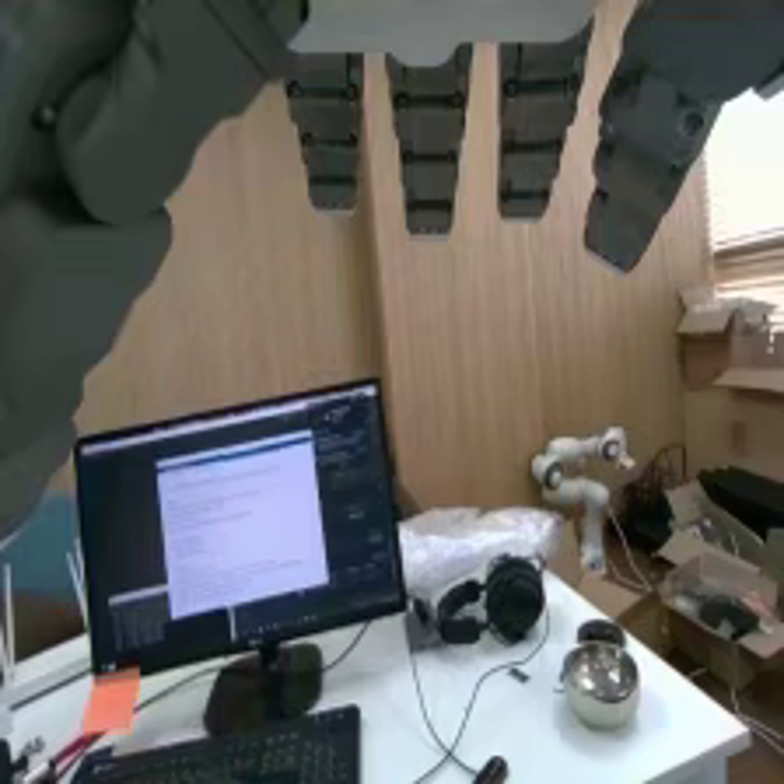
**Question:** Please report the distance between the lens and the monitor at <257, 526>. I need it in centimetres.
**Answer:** 85.3 centimetres

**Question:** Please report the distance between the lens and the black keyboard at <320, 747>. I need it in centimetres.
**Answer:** 71.5 centimetres

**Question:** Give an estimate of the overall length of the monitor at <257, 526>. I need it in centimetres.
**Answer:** 53.5 centimetres

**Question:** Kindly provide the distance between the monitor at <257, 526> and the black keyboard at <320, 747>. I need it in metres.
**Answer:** 0.292 metres

